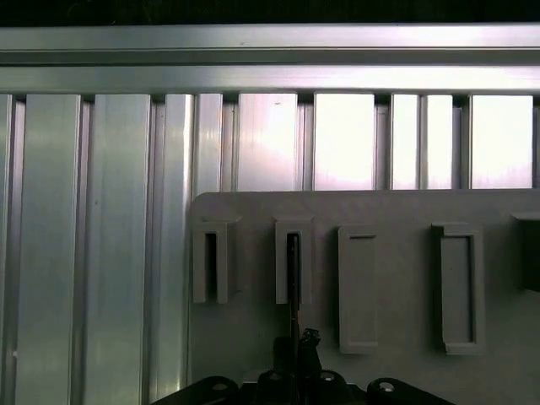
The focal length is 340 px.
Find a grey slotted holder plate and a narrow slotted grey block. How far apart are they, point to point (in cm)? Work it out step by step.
Grey slotted holder plate: at (420, 278), depth ≈ 16.5 cm
Narrow slotted grey block: at (461, 301), depth ≈ 15.5 cm
Difference in the image plane ≈ 1.8 cm
Depth difference = 16.5 - 15.5 = 1.0 cm
Total distance = √(difference in the image plane² + depth difference²) = √(1.8² + 1.0²) = 2.1 cm
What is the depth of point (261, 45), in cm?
17.4
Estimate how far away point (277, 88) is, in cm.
17.5
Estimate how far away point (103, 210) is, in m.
0.179
